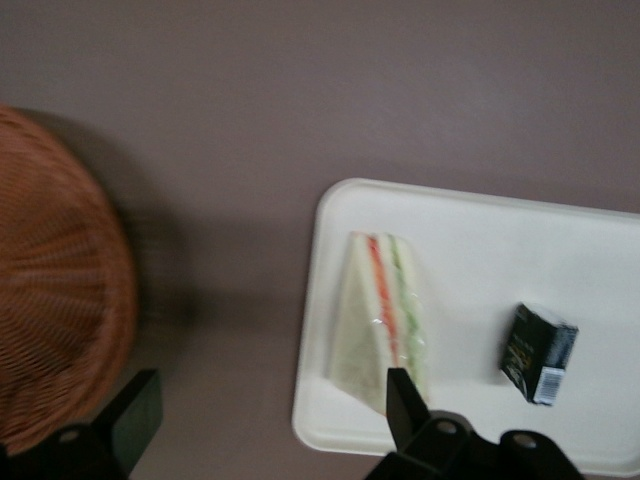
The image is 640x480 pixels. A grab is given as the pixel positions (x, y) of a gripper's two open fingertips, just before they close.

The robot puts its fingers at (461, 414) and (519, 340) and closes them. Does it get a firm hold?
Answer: No

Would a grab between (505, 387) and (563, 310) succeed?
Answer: Yes

